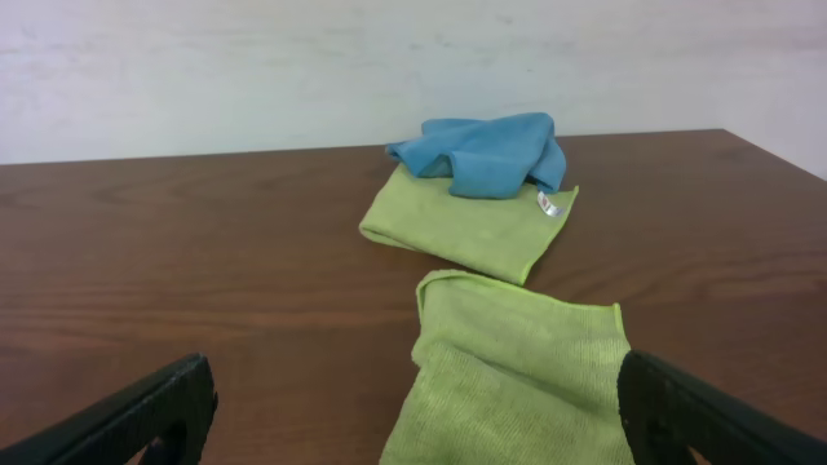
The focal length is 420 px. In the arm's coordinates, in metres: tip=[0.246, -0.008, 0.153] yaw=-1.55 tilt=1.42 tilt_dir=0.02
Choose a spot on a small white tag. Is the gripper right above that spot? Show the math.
Small white tag: pixel (549, 204)
Going straight down, the gripper lands: below the picture
Gap right in the picture: about 0.144 m
Gap up in the picture: about 0.335 m
Picture right, in the arm's axes = (cos(yaw), sin(yaw)) = (cos(-1.55), sin(-1.55)) = (0.021, -1.000)
Picture up, in the arm's axes = (-sin(yaw), cos(yaw)) = (1.000, 0.021)
Move = gap right * picture right + gap up * picture up = 0.144 * (0.021, -1.000) + 0.335 * (1.000, 0.021) = (0.338, -0.137) m
Target = tip + move = (0.246, -0.008) + (0.338, -0.137) = (0.584, -0.145) m
Distance to move = sqrt(0.338^2 + (-0.137)^2) = 0.365 m
Lined up (within 0.02 m)? 0.365 >= 0.02, so no
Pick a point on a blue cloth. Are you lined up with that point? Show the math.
Blue cloth: pixel (485, 153)
Going straight down, the gripper lands: below the picture
Gap right in the picture: about 0.079 m
Gap up in the picture: about 0.384 m
Picture right, in the arm's axes = (cos(yaw), sin(yaw)) = (cos(-1.55), sin(-1.55)) = (0.021, -1.000)
Picture up, in the arm's axes = (-sin(yaw), cos(yaw)) = (1.000, 0.021)
Move = gap right * picture right + gap up * picture up = 0.079 * (0.021, -1.000) + 0.384 * (1.000, 0.021) = (0.386, -0.071) m
Target = tip + move = (0.246, -0.008) + (0.386, -0.071) = (0.632, -0.079) m
Distance to move = sqrt(0.386^2 + (-0.071)^2) = 0.392 m
Lined up (within 0.02 m)? 0.392 >= 0.02, so no
